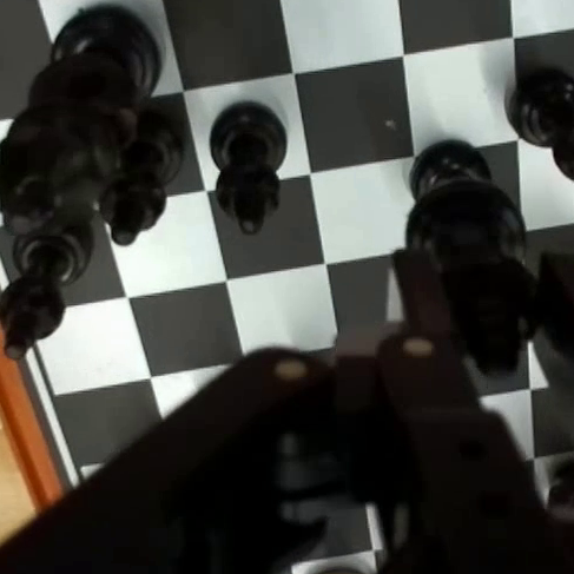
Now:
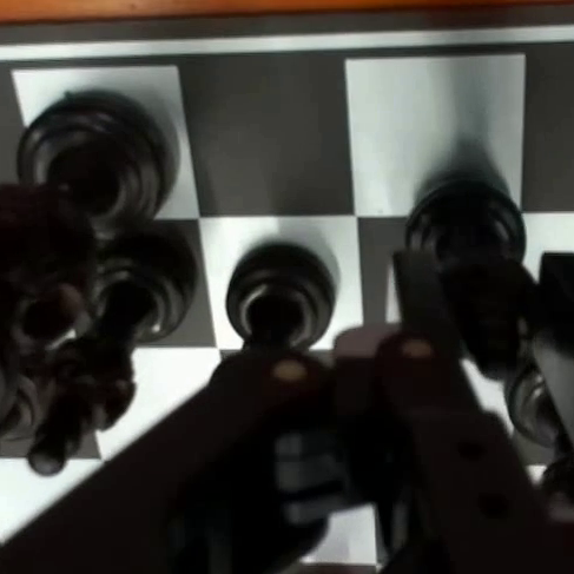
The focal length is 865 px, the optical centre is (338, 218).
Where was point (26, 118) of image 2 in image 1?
[52, 33]
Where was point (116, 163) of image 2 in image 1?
[126, 50]
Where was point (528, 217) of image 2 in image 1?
[408, 58]
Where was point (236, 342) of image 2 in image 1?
[218, 177]
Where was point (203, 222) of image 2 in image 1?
[186, 94]
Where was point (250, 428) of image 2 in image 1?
on the gripper
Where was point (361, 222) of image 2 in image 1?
[297, 77]
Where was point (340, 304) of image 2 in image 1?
[290, 138]
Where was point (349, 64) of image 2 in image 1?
out of view
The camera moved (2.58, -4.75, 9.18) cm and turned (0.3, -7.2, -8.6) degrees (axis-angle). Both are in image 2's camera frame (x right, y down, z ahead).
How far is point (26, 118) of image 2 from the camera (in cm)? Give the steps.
In image 1: (52, 33)
Lens distortion: small
Without the rotation = (52, 33) rotated by (-0.3, 7.2, 8.6) degrees = (197, 12)
Parallax in x = 197 − 26 = 171 px
Pixels from centre = 197 − 338 = -141 px
Depth = (focal length × move right − pixels from centre × move ahead) / parallax = (865 × 2.58 − (-141) × 9.18) / 171 = (2231.7 − (-1294.38)) / 171 = 3526.08 / 171 = 20.6 cm
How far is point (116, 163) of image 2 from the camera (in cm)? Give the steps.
In image 1: (126, 50)
Lens distortion: small
Without the rotation = (126, 50) rotated by (-0.3, 7.2, 8.6) degrees = (264, 37)
Parallax in x = 264 − 116 = 148 px
Pixels from centre = 264 − 338 = -74 px
Depth = (focal length × move right − pixels from centre × move ahead) / parallax = (865 × 2.58 − (-74) × 9.18) / 148 = (2231.7 − (-679.32)) / 148 = 2911.02 / 148 = 19.7 cm
